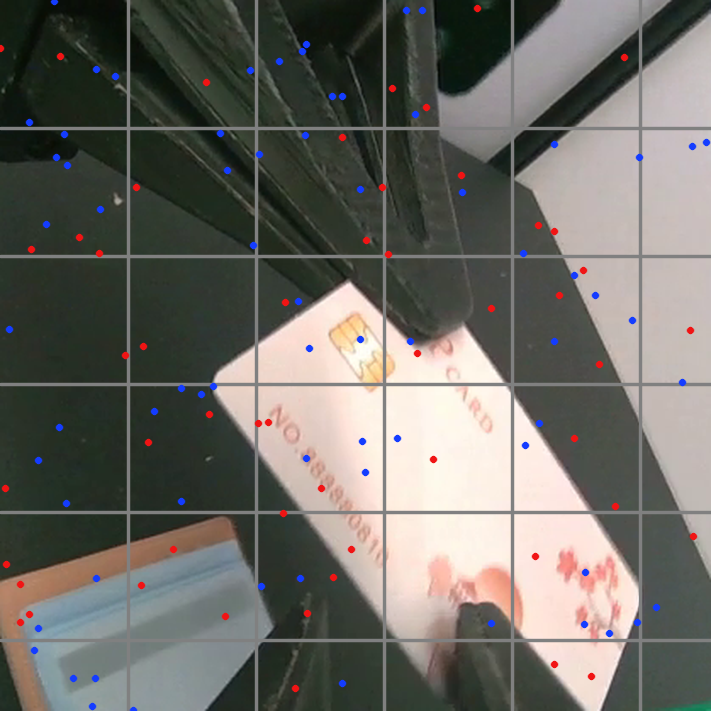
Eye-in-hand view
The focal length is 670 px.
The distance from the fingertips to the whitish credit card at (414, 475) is 1.0 in.
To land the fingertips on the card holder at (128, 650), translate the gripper 3.8 in left, 4.7 in down and 4.3 in forward.
